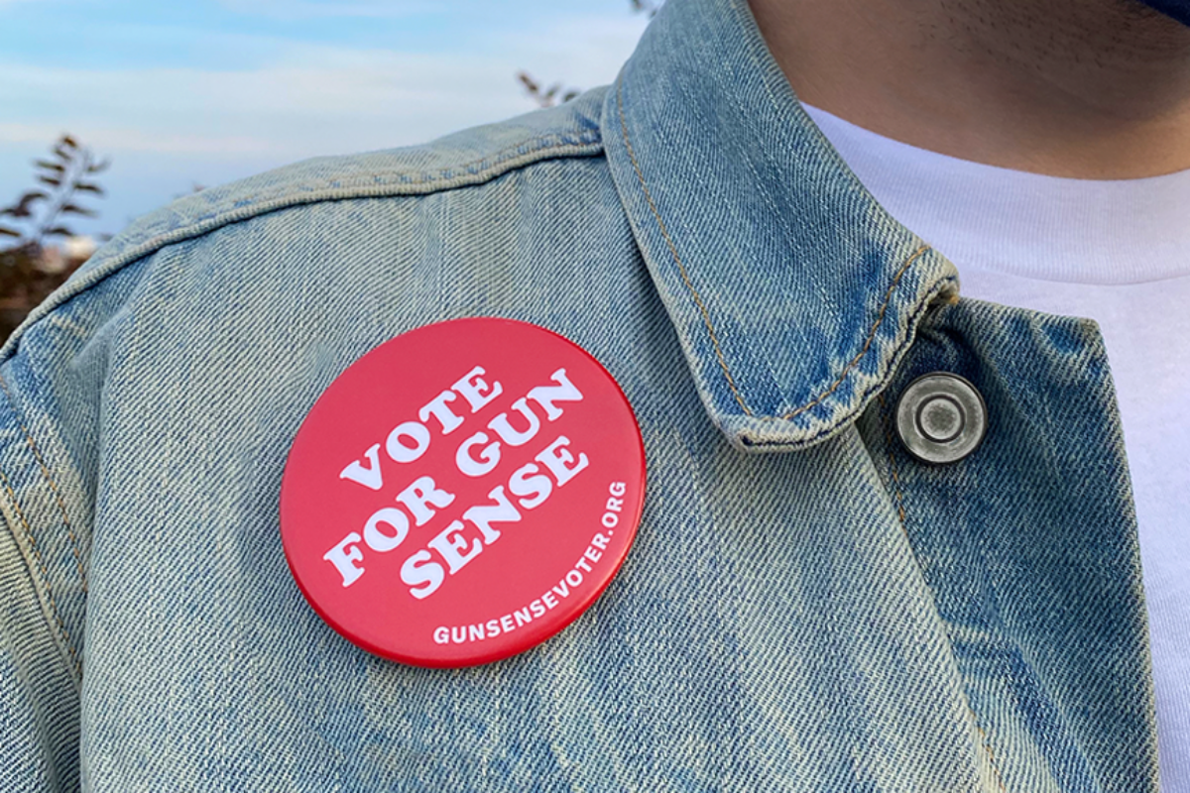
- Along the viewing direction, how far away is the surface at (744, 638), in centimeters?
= 23.1
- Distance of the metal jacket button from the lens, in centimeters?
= 24.8
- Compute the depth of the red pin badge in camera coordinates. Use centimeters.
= 23.6
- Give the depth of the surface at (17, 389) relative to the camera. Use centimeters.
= 25.3
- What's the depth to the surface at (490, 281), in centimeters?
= 26.4
